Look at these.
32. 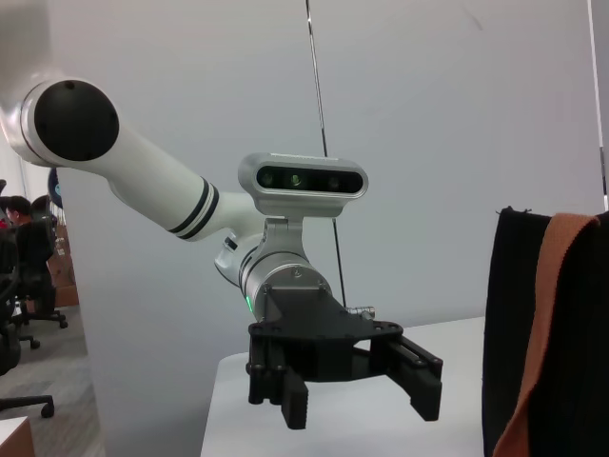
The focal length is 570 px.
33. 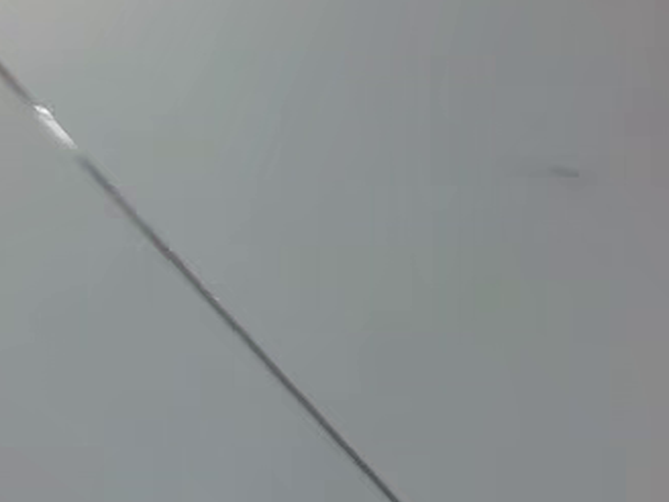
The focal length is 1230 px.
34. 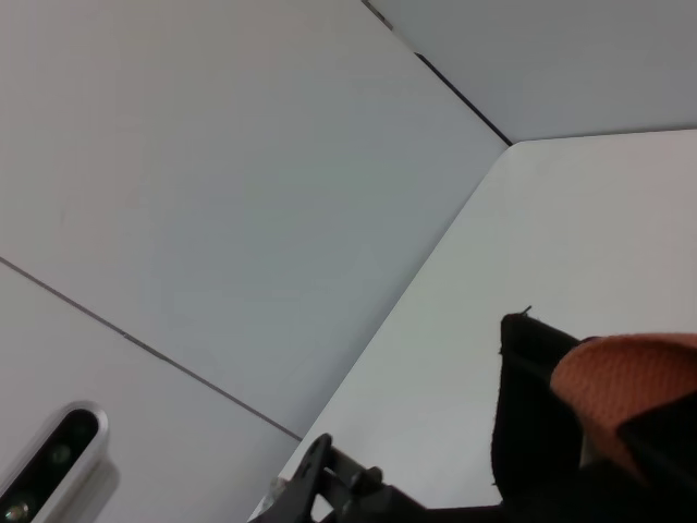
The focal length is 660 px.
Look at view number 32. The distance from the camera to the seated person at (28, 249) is 125.1 inches.
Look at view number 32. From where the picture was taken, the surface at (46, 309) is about 133.6 inches away.
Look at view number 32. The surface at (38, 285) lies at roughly 128.0 inches from the camera.
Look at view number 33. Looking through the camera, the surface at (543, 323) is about 32.7 inches away.
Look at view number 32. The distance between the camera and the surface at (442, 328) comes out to 32.0 inches.
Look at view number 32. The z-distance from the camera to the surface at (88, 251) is 31.9 inches.
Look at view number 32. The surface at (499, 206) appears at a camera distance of 33.3 inches.
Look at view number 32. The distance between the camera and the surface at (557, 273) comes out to 11.1 inches.
